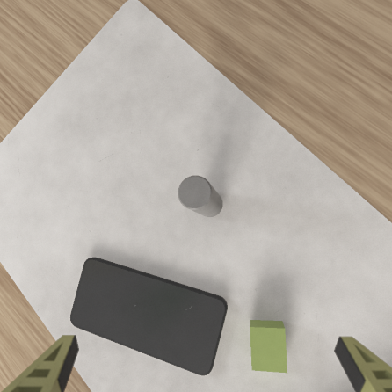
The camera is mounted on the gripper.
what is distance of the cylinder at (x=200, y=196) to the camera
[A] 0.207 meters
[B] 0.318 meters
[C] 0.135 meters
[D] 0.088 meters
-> [A]
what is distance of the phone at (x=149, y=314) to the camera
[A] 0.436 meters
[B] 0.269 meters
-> [B]
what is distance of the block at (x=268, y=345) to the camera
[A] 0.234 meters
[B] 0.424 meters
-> [A]
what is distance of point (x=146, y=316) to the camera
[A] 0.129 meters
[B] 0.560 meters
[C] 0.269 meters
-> [C]
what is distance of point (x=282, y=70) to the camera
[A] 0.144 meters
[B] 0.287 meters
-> [B]
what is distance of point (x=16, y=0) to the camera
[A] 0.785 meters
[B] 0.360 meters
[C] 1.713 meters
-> [B]
